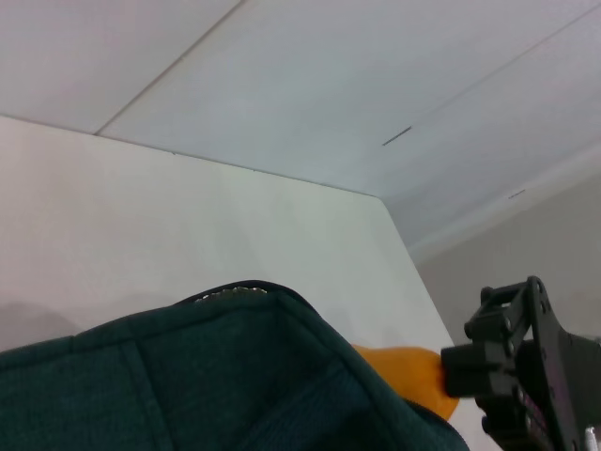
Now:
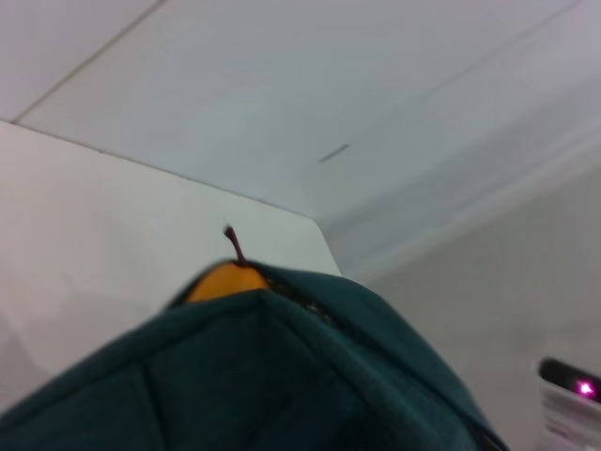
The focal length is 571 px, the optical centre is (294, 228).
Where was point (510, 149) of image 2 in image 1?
[585, 118]
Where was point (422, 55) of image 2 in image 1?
[481, 38]
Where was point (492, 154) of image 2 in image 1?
[565, 124]
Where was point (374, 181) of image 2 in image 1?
[439, 159]
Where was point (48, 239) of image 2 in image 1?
[132, 238]
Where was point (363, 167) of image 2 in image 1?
[427, 146]
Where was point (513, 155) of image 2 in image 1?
[588, 123]
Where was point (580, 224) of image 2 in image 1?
out of view
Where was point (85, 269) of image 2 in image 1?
[165, 263]
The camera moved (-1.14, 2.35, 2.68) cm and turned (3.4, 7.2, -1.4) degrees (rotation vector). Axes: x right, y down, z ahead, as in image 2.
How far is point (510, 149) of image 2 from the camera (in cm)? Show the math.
In image 1: (585, 118)
Lens distortion: small
Corrected for the turn = (585, 118) rotated by (-3.4, -7.2, 1.4) degrees = (499, 164)
Disparity in y = 164 - 149 = 15 px
Pixels from centre = 164 - 228 = -64 px
Depth = (focal length * move down - pixels from centre * move ahead) / disparity = (571 * 2.35 - (-64) * 2.68) / 15 = (1341.85 - (-171.52)) / 15 = 1513.37 / 15 = 100.9 cm
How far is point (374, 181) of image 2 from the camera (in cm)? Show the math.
In image 1: (439, 159)
Lens distortion: small
Corrected for the turn = (439, 159) rotated by (-3.4, -7.2, 1.4) degrees = (365, 197)
Disparity in y = 197 - 181 = 16 px
Pixels from centre = 197 - 228 = -31 px
Depth = (focal length * move down - pixels from centre * move ahead) / disparity = (571 * 2.35 - (-31) * 2.68) / 16 = (1341.85 - (-83.08)) / 16 = 1424.93 / 16 = 89.1 cm
